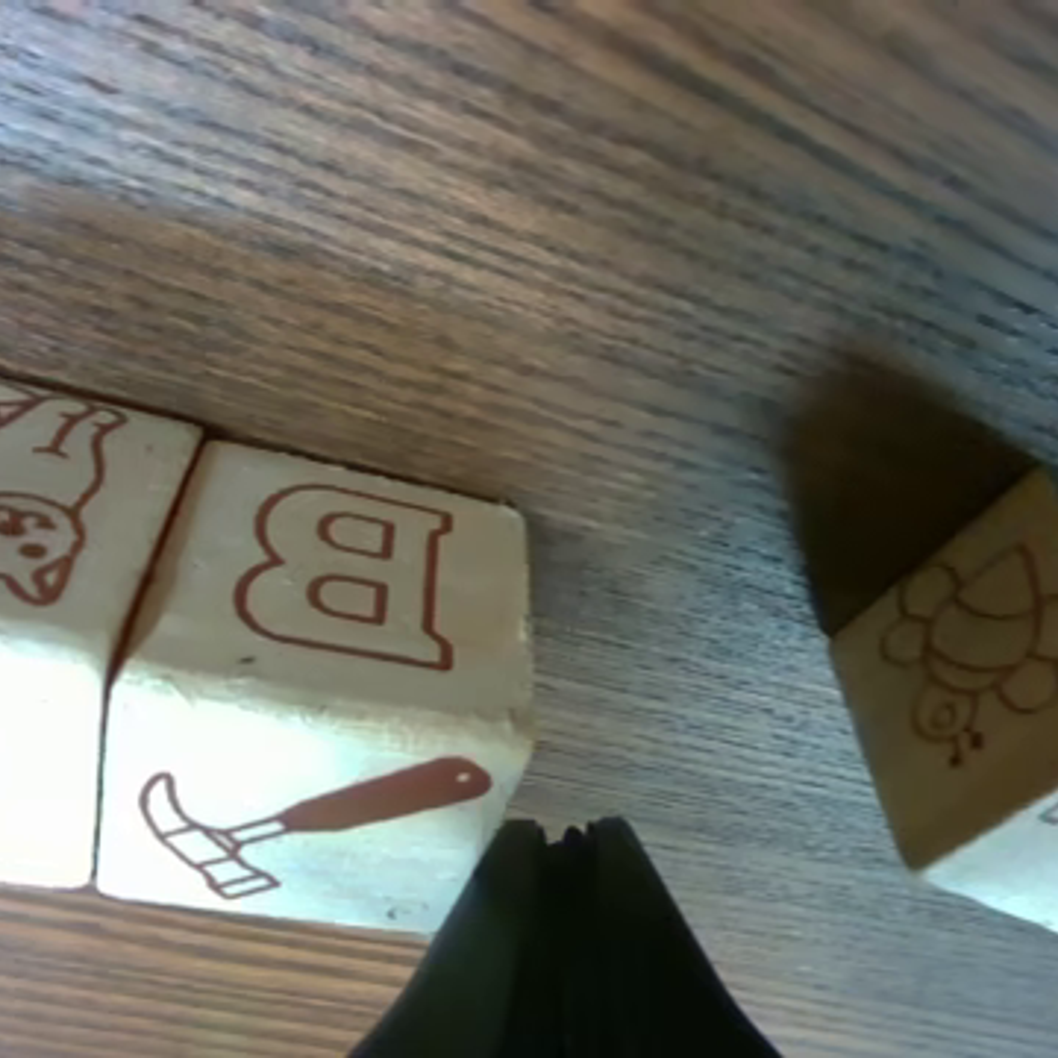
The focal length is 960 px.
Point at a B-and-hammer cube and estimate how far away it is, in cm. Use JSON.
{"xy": [321, 692], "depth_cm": 7.0}
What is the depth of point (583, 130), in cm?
7.2
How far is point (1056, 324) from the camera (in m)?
0.09
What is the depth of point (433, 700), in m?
0.07
